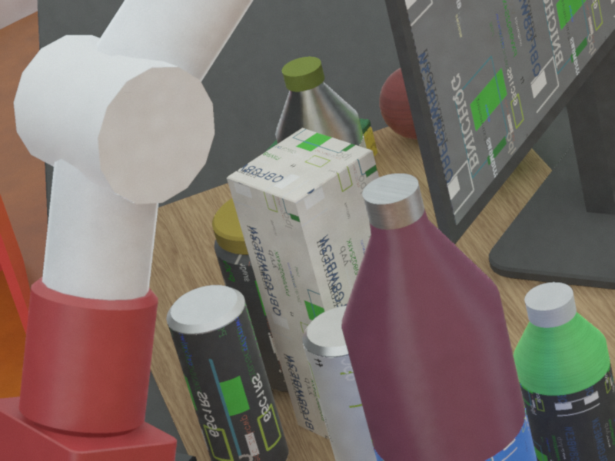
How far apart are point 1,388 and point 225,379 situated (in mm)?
1729

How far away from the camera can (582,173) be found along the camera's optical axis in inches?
63.67

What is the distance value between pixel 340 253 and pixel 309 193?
0.054 metres

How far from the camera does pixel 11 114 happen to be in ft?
12.651

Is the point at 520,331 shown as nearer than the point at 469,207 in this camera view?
No

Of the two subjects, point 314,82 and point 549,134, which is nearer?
point 314,82

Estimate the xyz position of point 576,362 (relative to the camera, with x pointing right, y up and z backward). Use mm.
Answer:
(166, -81, -1322)

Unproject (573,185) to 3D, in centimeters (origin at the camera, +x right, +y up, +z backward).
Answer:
(20.7, 3.5, -167.4)

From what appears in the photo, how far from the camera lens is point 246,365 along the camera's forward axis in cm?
141.3

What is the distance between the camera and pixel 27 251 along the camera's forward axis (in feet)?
11.203

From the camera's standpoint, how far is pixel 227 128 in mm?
1915

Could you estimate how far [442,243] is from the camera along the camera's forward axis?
113.9 centimetres

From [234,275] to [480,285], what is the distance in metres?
0.371

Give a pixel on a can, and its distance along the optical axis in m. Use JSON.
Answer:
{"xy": [226, 376], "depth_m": 1.409}

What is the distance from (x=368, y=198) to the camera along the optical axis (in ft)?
3.693

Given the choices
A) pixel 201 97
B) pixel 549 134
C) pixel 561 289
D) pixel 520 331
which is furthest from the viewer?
pixel 549 134

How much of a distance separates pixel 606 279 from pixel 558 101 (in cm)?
14.4

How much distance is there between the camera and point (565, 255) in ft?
5.223
